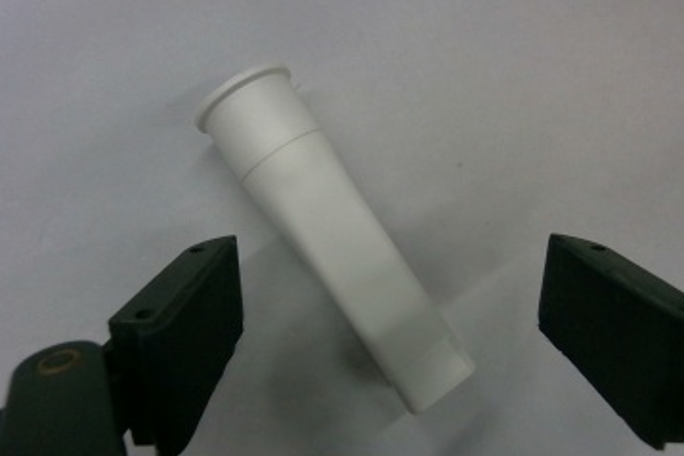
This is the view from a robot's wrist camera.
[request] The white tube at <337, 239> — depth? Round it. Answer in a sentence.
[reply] The white tube at <337, 239> is at a depth of 9cm.
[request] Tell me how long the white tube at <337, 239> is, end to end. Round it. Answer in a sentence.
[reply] Measured end to end, the white tube at <337, 239> is approximately 9cm.
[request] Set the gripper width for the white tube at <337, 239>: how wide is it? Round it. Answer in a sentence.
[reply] The white tube at <337, 239> has a width of 2cm.
